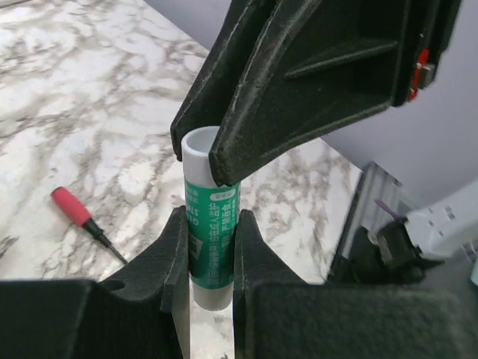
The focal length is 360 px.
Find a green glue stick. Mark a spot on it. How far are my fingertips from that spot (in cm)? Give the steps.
Where the fingertips would meet: pixel (217, 218), depth ≈ 14.9 cm
Green glue stick: pixel (213, 205), depth ≈ 11.7 cm
Ahead = object depth − fingertip depth = 11.7 − 14.9 = -3.2 cm
Right of the fingertips ≈ 0.0 cm
Down from the fingertips ≈ -0.8 cm
Distance = √(ahead² + right² + down²) = √((-3.2)² + 0.0² + (-0.8)²) = 3.3 cm
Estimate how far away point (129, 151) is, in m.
0.55
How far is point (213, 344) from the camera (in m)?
0.44
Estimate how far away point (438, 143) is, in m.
0.73
